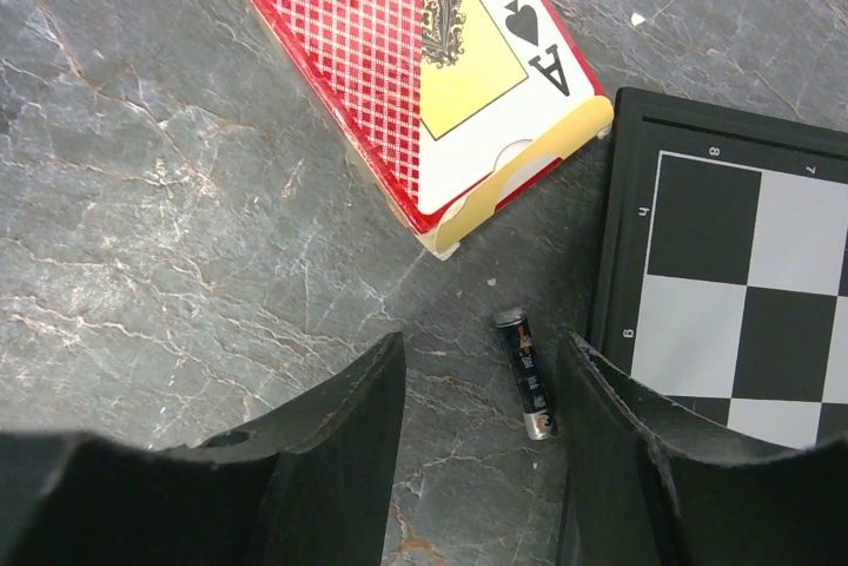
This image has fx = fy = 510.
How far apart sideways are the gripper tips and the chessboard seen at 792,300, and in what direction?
Right by 99 mm.
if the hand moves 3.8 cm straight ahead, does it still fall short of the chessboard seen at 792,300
No.
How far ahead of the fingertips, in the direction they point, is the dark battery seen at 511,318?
~7 mm.
